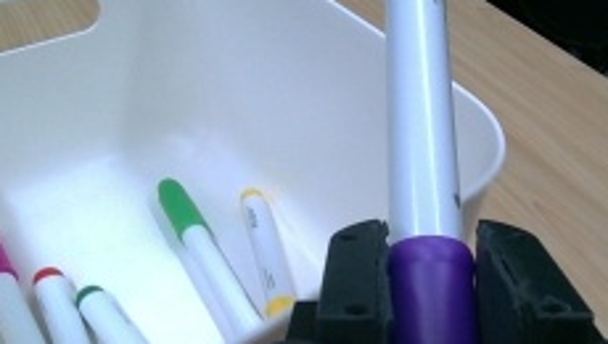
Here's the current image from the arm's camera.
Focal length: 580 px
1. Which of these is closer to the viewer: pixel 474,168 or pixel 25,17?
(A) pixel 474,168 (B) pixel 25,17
(A)
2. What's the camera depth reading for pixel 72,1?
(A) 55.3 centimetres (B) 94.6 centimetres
(A)
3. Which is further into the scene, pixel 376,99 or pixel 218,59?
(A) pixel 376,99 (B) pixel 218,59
(B)
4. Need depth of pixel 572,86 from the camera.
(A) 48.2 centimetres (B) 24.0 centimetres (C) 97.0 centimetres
(A)
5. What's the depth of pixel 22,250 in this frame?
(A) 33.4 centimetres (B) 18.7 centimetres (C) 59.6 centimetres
(A)
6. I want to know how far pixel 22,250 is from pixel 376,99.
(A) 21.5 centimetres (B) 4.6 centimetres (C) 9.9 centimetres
(A)
